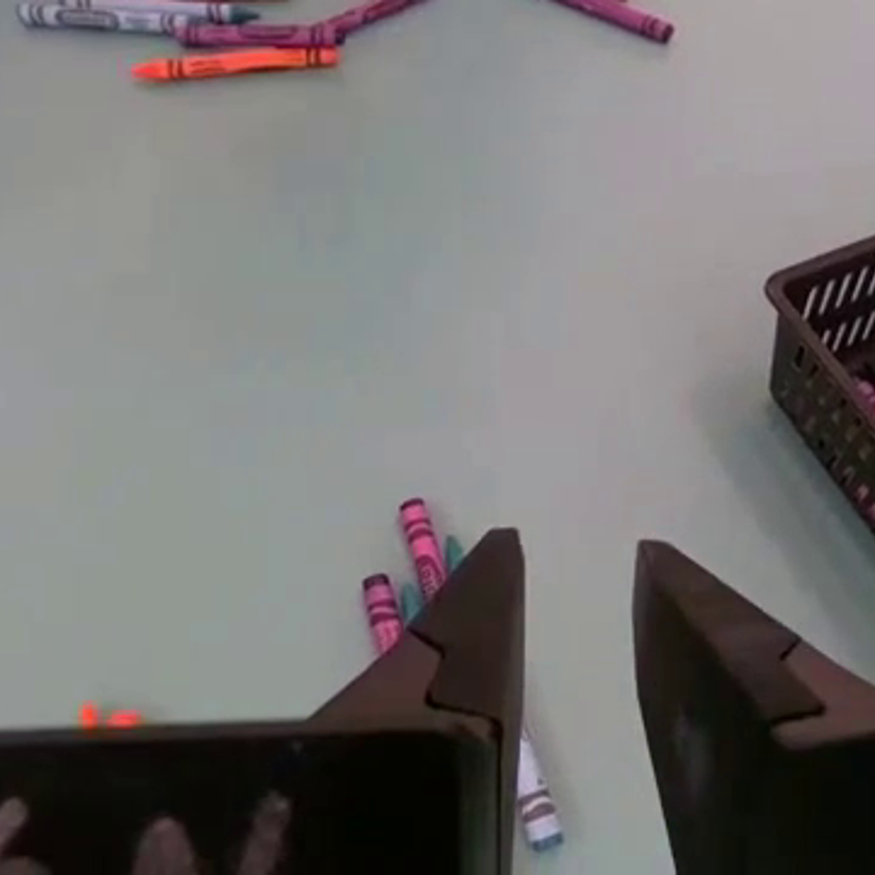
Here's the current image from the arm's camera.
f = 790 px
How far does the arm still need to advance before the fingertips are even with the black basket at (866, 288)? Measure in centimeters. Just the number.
16.0
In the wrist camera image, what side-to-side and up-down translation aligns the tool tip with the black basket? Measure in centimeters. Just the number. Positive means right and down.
[+10.5, -1.1]
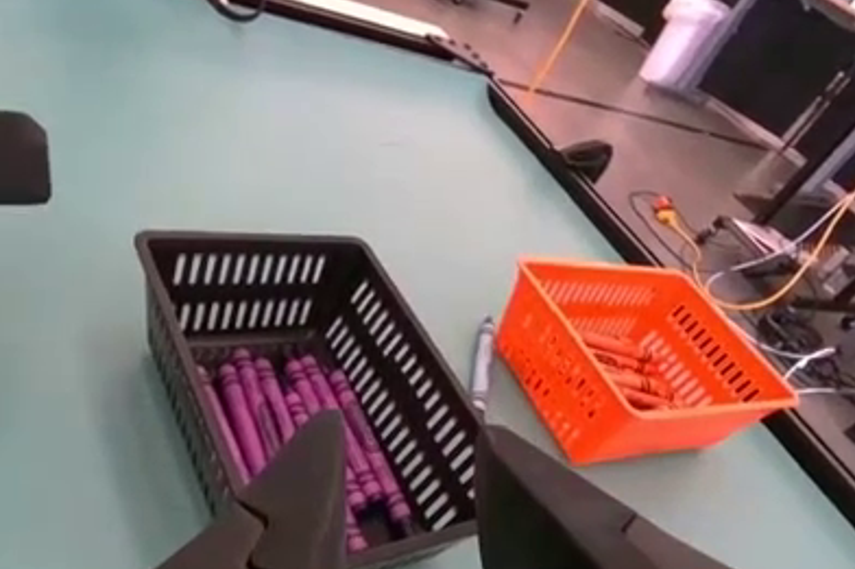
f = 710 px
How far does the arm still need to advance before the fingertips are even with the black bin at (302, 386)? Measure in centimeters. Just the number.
18.9
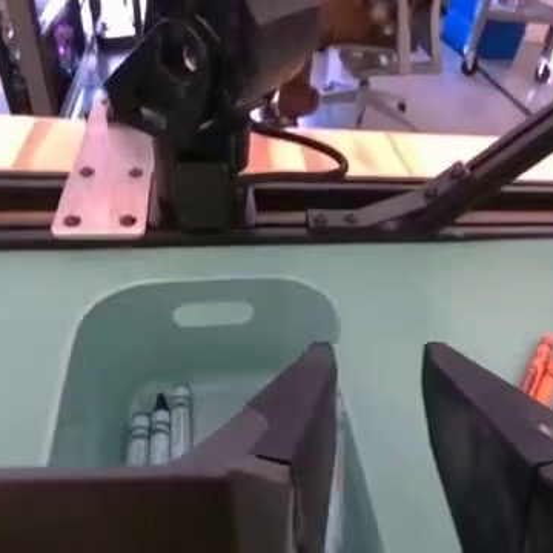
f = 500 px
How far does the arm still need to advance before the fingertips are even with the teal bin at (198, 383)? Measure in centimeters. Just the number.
11.1
